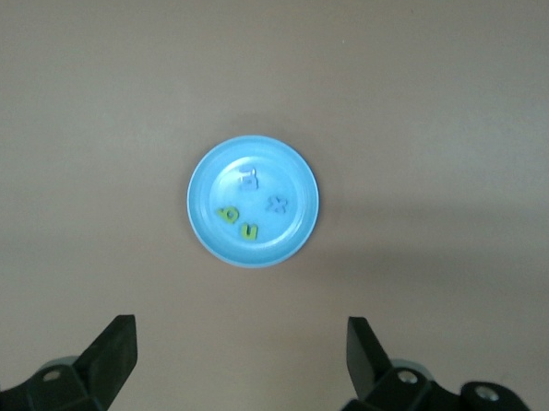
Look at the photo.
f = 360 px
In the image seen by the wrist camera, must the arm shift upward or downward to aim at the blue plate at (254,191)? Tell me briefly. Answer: Up in the wrist-cam view.
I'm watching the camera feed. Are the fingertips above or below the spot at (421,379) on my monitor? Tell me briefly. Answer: In the camera image, the fingertips are above the spot at (421,379).
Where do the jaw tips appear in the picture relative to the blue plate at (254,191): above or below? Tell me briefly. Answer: In the picture, the jaw tips are below the blue plate at (254,191).
